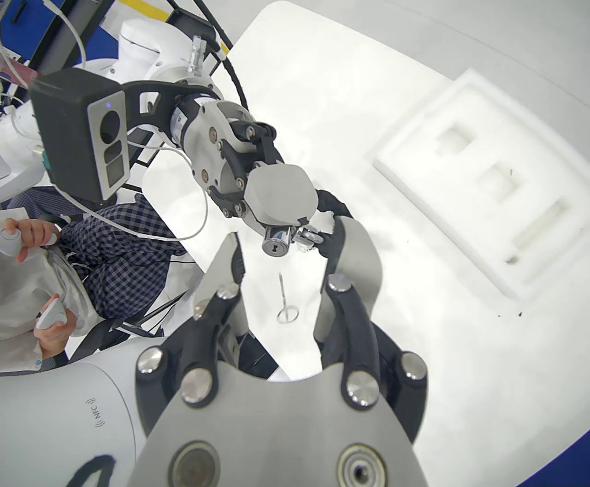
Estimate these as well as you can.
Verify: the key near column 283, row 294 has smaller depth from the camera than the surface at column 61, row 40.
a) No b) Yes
b
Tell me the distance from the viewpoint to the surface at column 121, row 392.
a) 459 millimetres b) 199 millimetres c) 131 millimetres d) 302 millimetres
d
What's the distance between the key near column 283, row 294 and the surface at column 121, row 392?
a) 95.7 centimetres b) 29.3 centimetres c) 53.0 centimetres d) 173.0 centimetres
b
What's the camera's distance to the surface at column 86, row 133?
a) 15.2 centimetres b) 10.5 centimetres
b
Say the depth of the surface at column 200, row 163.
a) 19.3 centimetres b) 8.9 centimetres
a
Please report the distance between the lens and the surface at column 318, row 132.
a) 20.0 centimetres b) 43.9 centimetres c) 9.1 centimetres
b
